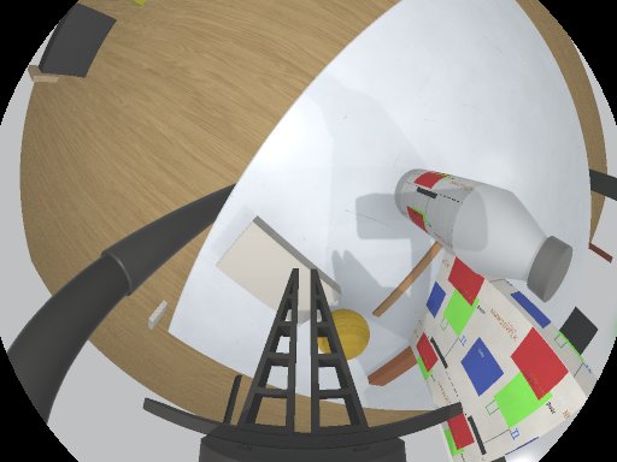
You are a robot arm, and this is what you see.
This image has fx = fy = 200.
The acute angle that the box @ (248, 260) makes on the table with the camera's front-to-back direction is 47°.
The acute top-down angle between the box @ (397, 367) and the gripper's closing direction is 59°.
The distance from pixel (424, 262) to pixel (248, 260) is 20.7cm.
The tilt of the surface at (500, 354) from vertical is 0°.
